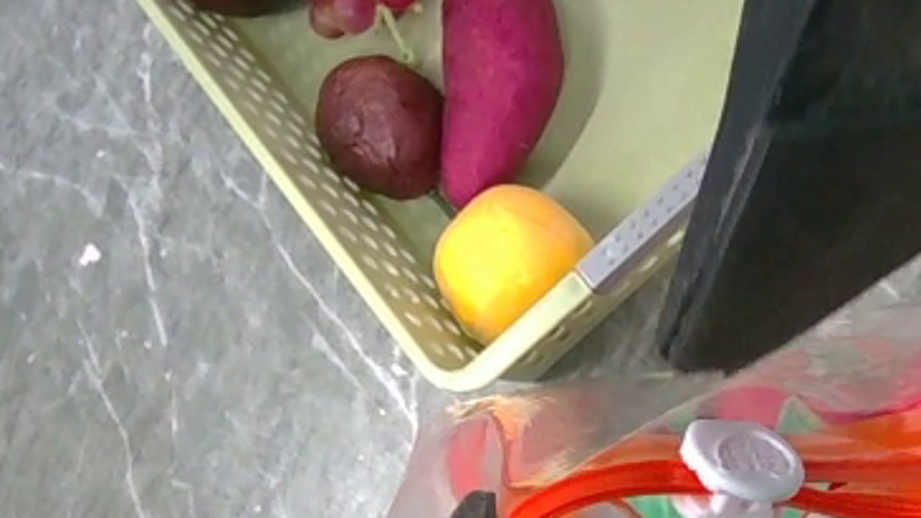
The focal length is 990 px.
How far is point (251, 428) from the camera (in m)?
0.47
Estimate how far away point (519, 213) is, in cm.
37.8
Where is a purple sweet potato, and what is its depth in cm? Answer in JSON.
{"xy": [502, 66], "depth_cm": 39.6}
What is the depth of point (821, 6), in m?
0.09
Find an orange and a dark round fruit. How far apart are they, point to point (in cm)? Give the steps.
Orange: pixel (512, 259), depth ~ 37.1 cm
Dark round fruit: pixel (380, 125), depth ~ 40.6 cm
Gap in the image plane ~ 8.2 cm
Depth gap = 40.6 - 37.1 = 3.5 cm
Straight-line distance = sqrt(gap in the image plane**2 + depth gap**2) = sqrt(8.2**2 + 3.5**2) = 8.9 cm
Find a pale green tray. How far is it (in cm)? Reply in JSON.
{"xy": [292, 112], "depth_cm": 45.1}
